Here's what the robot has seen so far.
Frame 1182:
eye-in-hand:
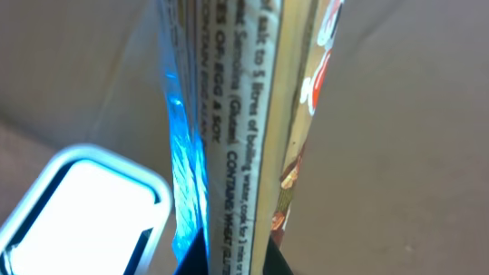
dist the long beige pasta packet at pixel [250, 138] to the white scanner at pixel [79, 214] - 18.0 cm
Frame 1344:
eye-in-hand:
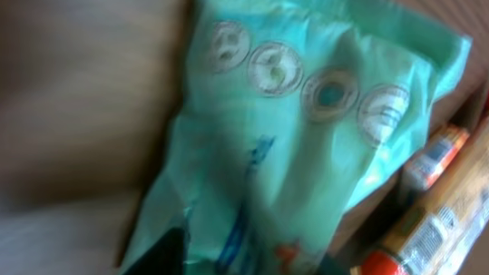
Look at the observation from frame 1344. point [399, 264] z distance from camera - 22.4 cm
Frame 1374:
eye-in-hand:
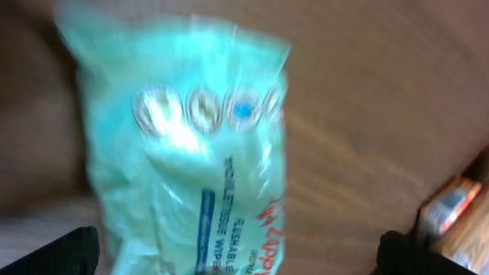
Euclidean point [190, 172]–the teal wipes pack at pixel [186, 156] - 0.6 cm
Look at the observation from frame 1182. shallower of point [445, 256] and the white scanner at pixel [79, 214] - the white scanner at pixel [79, 214]
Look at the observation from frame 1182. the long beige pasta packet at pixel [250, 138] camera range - 5.5 cm
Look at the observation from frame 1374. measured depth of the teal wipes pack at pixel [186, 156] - 10.6 cm
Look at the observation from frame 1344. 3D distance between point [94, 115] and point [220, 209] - 5.0 cm
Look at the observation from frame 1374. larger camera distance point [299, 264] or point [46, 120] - point [299, 264]
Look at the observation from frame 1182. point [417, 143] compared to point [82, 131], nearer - point [417, 143]
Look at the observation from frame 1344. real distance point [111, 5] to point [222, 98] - 4.3 cm
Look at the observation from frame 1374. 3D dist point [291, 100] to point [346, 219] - 11.8 cm
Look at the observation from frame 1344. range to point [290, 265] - 7.4 cm
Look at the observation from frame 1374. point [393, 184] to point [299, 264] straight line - 11.3 cm
